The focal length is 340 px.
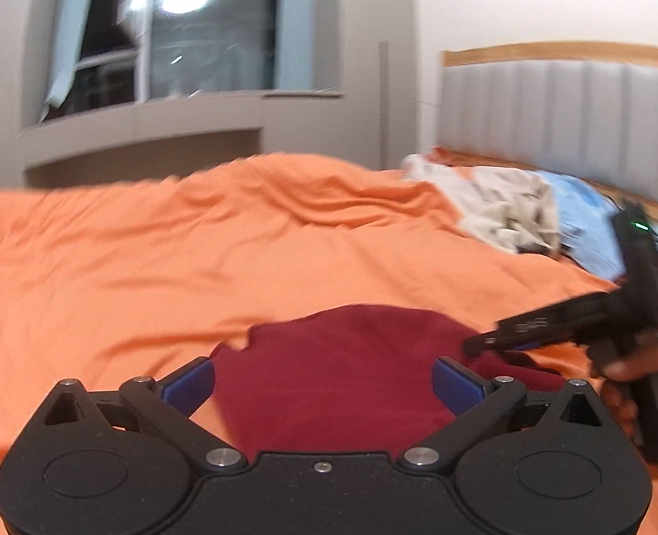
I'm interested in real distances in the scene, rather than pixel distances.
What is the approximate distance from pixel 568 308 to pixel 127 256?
28.01 inches

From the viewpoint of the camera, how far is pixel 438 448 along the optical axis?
63 millimetres

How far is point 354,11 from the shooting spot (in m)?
1.582

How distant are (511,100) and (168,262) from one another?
4.291 feet

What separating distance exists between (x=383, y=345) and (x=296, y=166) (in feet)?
2.187

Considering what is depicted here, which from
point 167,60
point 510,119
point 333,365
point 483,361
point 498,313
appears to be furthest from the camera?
point 167,60

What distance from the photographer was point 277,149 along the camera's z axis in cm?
174.1

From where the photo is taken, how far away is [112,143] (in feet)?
4.488

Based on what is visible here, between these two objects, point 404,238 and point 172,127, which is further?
point 172,127

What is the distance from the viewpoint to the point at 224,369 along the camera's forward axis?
0.299 meters

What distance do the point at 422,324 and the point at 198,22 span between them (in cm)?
274.1

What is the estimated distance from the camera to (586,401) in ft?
0.238

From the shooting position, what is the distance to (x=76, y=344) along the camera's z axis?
0.339 metres

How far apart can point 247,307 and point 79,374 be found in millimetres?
241

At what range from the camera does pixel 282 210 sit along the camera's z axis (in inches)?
33.12

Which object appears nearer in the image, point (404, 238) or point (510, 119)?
point (404, 238)

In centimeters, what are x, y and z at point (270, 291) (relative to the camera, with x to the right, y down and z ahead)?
(-8.7, 3.5, 49.5)

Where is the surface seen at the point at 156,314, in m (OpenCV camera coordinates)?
(-0.235, 0.062, 0.414)

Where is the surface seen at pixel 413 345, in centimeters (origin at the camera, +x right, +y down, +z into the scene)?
(8.5, 7.7, 32.3)

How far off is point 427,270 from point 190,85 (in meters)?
2.426

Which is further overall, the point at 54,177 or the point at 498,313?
the point at 54,177

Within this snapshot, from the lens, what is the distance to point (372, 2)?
159.0 cm

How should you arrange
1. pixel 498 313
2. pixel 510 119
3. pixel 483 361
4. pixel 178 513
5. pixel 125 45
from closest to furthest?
pixel 178 513, pixel 483 361, pixel 498 313, pixel 510 119, pixel 125 45
